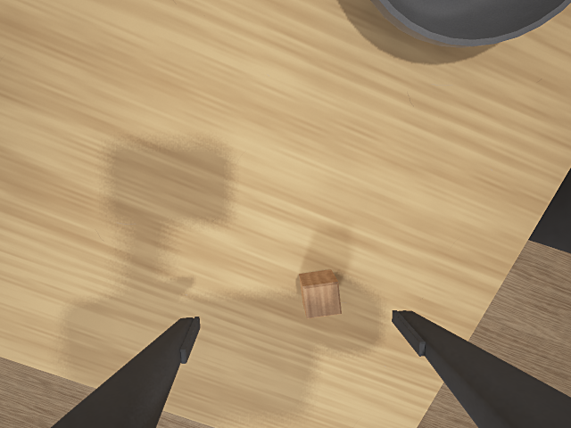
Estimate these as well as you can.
Length of the straight line joining the block at (320, 293) and the spot at (455, 110)? Use a full sentence.
The block at (320, 293) and the spot at (455, 110) sit about 152 mm from each other.
From the camera, how far is the block at (320, 293)? Use a full sentence.
From where the picture was taken, the block at (320, 293) is about 202 mm away.
Compared with the spot at (299, 384), is the spot at (207, 165) farther from the camera?
no
Is the spot at (455, 110) in excess of 300 mm from the lens?
no
Given the spot at (444, 226) and the spot at (245, 70), return the one farther from the camera. Use a full sentence.
Between the spot at (444, 226) and the spot at (245, 70), the one lying at greater depth is the spot at (444, 226).
